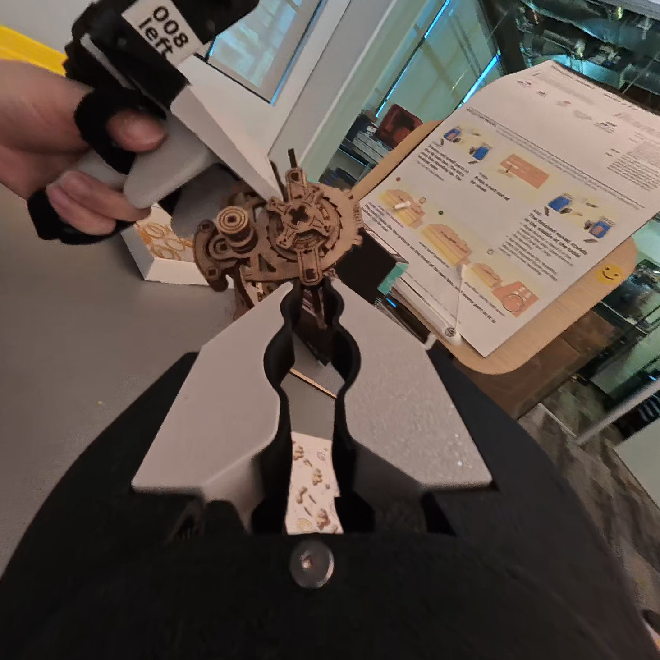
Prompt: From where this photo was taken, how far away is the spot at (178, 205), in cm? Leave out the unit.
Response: 19.6

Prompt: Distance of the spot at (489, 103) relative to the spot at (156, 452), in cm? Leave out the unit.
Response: 61.1

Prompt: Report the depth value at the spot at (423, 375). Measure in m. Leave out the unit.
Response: 0.089

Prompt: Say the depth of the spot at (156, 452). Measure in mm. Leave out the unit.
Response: 70

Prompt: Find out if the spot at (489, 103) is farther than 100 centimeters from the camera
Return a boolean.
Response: False

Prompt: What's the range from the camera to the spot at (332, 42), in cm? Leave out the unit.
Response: 300.7

